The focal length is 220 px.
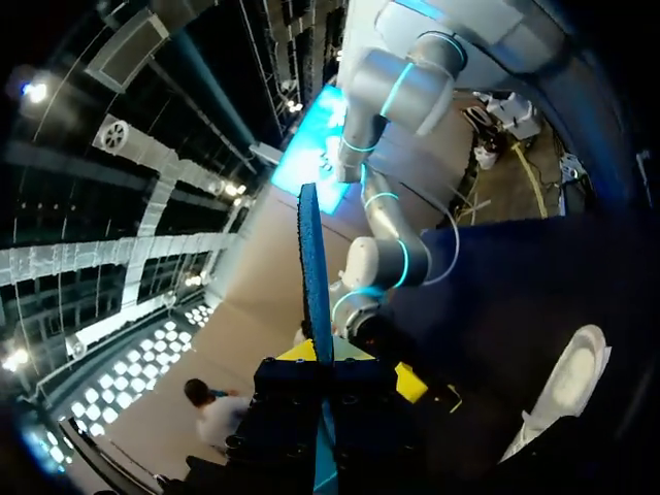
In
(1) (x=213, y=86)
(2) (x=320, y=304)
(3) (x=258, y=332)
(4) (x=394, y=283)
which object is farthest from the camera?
(1) (x=213, y=86)

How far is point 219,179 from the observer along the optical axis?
533.4cm

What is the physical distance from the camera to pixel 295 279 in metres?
2.428

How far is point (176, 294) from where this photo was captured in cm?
608.5

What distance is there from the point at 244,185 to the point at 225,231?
5.750 ft

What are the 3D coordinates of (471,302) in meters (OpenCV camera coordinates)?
(0.392, 0.137, 0.493)

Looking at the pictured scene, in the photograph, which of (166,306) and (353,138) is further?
(166,306)

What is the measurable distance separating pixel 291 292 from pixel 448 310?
2.072 m

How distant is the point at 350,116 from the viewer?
0.372 m

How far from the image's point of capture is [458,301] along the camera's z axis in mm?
549

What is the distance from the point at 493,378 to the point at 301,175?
185.7cm

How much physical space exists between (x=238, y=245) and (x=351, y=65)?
7.748 metres

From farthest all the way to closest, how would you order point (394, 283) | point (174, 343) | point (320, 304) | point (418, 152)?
point (174, 343), point (418, 152), point (394, 283), point (320, 304)

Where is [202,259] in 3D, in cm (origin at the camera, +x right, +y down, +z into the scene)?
(-449.1, 23.7, 687.7)

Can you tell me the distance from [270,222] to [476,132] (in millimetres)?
2881

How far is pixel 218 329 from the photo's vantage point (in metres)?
2.268

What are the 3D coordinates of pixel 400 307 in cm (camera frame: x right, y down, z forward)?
(30.1, 23.0, 85.7)

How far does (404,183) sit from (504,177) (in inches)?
42.20

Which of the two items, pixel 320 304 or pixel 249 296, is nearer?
pixel 320 304

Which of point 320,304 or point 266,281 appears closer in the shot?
point 320,304

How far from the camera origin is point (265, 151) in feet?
19.759

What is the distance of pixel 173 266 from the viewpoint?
18.287 ft

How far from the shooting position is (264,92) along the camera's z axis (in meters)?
4.751
